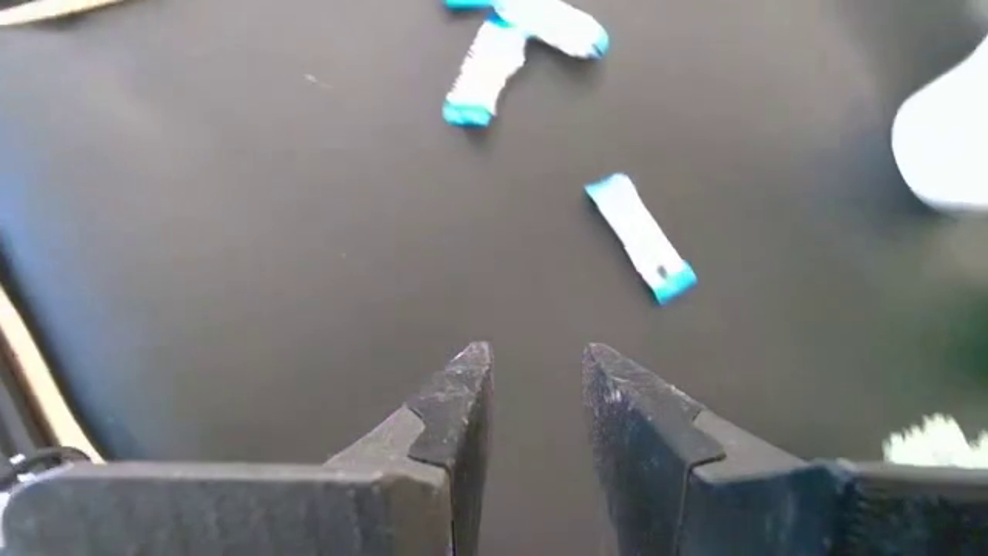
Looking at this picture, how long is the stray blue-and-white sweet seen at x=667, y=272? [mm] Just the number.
102

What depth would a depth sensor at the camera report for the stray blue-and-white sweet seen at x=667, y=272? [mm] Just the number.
370

